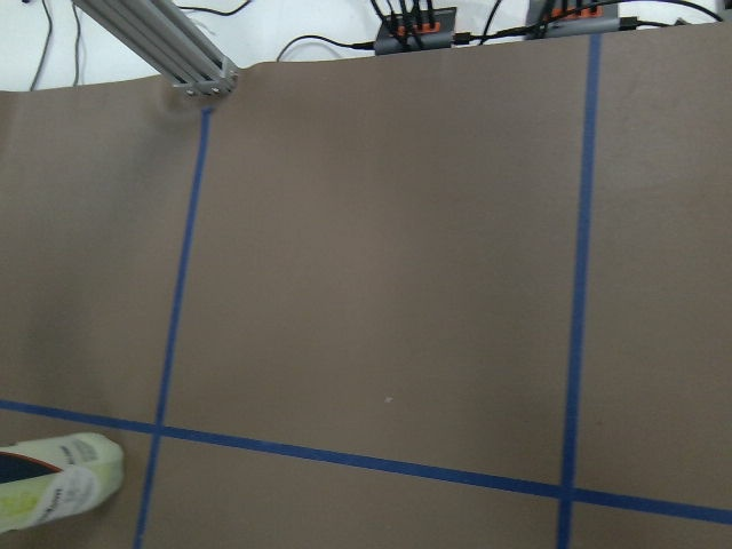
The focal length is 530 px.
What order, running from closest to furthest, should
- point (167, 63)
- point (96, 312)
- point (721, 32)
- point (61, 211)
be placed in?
point (721, 32) < point (167, 63) < point (96, 312) < point (61, 211)

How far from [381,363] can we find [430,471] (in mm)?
103

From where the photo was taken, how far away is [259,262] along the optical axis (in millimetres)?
543

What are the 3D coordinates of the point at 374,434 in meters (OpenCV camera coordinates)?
(0.007, 0.146, 0.476)

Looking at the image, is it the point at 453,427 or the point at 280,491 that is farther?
the point at 280,491

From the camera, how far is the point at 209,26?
2.465 feet

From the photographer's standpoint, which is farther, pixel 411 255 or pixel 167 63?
pixel 167 63

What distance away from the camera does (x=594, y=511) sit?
16.28 inches

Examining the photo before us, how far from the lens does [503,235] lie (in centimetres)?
47.3

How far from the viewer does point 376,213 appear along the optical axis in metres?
0.51

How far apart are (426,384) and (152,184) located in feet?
1.25

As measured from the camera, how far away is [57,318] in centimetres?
61.0

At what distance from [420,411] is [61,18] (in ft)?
2.83

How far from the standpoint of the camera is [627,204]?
17.54 inches

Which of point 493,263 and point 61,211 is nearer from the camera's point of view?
point 493,263

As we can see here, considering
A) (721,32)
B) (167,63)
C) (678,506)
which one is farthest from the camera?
(167,63)

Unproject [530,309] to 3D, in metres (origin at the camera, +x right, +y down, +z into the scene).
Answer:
(0.141, 0.032, 0.455)

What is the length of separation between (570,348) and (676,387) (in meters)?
0.08

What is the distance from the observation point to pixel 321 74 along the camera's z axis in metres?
0.56

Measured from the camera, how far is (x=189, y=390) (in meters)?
0.54

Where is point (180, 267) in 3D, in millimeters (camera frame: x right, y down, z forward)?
(-202, -6, 571)

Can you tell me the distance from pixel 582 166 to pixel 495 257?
10.9 cm

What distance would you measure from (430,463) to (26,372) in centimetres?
47.7
